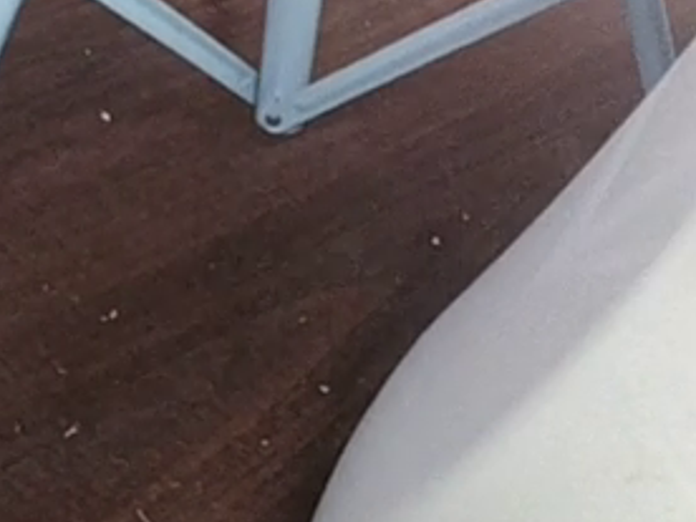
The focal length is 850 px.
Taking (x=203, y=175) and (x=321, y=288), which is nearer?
(x=321, y=288)

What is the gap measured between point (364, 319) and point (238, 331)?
4.6 cm

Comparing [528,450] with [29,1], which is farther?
[29,1]

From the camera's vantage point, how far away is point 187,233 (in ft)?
1.039

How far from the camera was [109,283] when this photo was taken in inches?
11.54

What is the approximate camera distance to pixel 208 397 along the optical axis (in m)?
0.268

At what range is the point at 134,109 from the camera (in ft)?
1.198

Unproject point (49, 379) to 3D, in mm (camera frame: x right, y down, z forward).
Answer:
(-97, 38, 261)

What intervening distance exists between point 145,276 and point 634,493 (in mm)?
198

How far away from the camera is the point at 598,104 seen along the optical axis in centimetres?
43.4

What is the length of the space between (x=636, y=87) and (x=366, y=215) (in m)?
0.209

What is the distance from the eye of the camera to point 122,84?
376 millimetres

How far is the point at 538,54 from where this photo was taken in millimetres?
457

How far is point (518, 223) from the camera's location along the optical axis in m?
0.355

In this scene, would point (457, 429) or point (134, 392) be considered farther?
point (134, 392)

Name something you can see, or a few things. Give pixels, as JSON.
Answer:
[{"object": "metronome", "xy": [656, 417]}]

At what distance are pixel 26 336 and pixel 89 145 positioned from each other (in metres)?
0.103

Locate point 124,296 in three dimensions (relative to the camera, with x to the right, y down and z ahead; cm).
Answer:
(-7.8, 1.2, 29.1)
